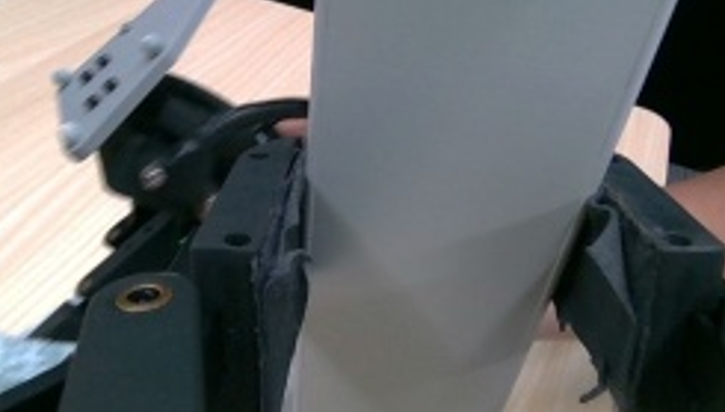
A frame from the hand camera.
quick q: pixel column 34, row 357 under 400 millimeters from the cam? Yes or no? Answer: yes
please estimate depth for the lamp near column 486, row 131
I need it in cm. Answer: 8.3 centimeters
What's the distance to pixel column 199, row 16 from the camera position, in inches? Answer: 7.5 inches
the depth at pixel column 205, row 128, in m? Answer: 0.190 meters
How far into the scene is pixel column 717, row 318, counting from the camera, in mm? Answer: 74 millimeters
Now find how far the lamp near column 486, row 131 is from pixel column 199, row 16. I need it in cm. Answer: 13.4 centimeters
